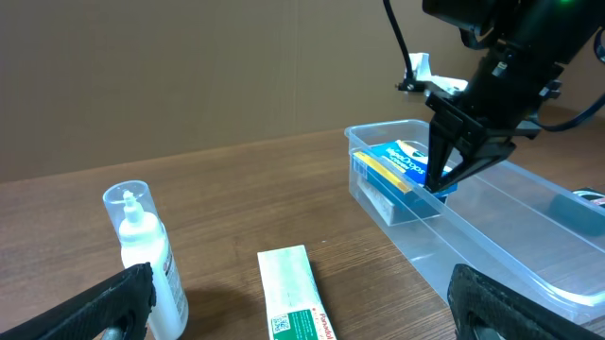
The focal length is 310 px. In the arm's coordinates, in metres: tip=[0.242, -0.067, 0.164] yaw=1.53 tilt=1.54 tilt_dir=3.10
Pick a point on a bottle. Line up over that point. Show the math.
Bottle: pixel (127, 197)
Where the gripper would land: below the image
Gap right in the image ≈ -0.119 m
Gap up in the image ≈ 0.106 m
Image right, in the arm's axes = (cos(yaw), sin(yaw)) = (cos(1.53), sin(1.53)) = (0.041, 0.999)
Image up, in the arm's axes = (-sin(yaw), cos(yaw)) = (-0.999, 0.041)
Move = gap right × image right + gap up × image up = -0.119 × (0.041, 0.999) + 0.106 × (-0.999, 0.041) = (-0.111, -0.115) m
Goal = tip + move = (0.242, -0.067) + (-0.111, -0.115) = (0.131, -0.182) m
Length of the move = √((-0.111)² + (-0.115)²) = 0.160 m
Lined up before moving (within 0.02 m)? 0.160 ≥ 0.02, so no
